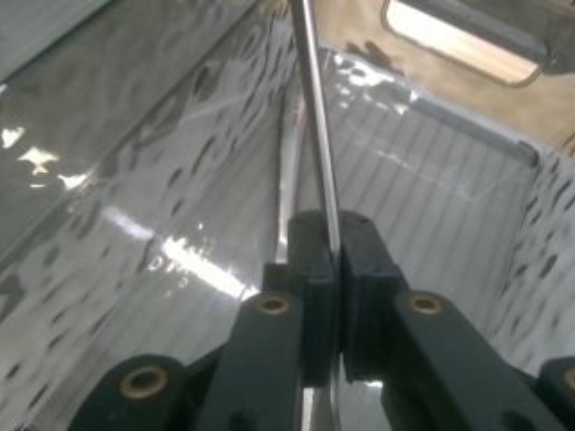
> So how far away from us is pixel 550,320 in this picture? Roughly is fine.
14 cm
> what is distance between pixel 6,277 and pixel 97,187
Roughly is fine.
3 cm
> Quick one: depth of pixel 155,316? Roughly is fine.
17 cm
> Check whether pixel 360,369 lies at a greater depth than pixel 6,277. Reply YES or NO.
NO
